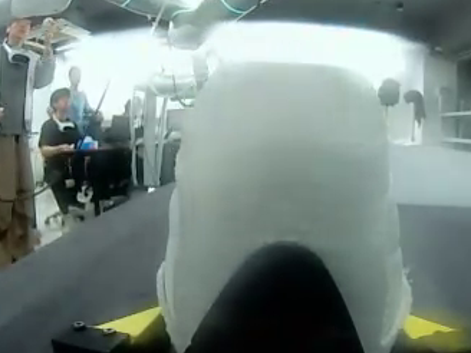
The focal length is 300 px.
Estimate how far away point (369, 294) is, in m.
0.080
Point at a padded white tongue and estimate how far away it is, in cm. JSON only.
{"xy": [283, 154], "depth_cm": 7.4}
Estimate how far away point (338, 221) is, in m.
0.076
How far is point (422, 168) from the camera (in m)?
0.456
